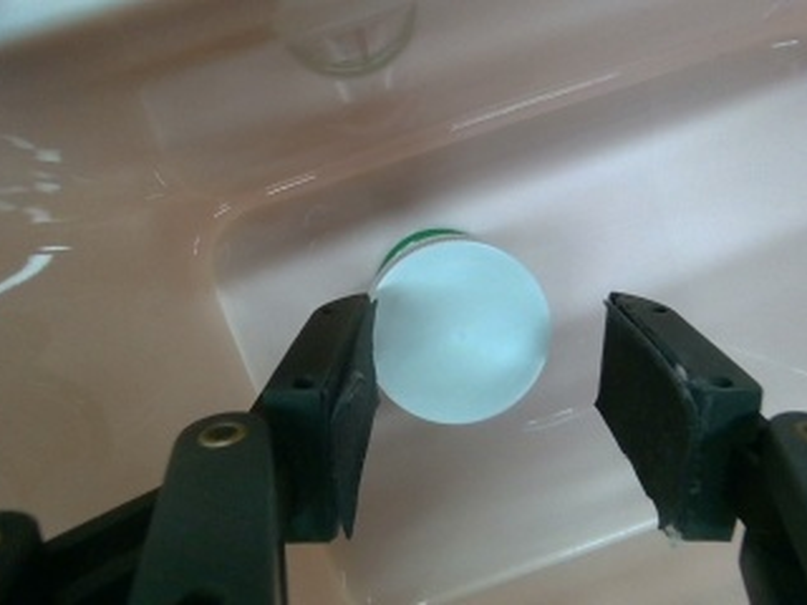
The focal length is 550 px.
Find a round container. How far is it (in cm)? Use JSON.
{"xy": [465, 318], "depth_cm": 9.4}
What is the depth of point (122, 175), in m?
0.154
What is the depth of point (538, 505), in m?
0.185
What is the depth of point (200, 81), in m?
0.150
